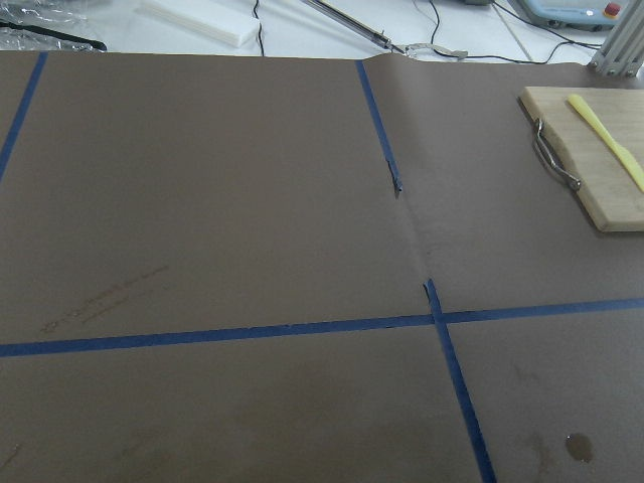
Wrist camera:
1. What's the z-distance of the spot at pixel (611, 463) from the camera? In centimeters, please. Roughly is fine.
36
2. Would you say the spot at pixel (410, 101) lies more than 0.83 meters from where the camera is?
no
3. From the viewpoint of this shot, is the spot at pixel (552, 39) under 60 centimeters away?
no
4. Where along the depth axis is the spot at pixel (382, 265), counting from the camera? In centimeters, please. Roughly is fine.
44
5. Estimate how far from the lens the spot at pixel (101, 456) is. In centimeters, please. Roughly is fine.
32
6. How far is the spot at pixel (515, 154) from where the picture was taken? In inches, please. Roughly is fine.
22
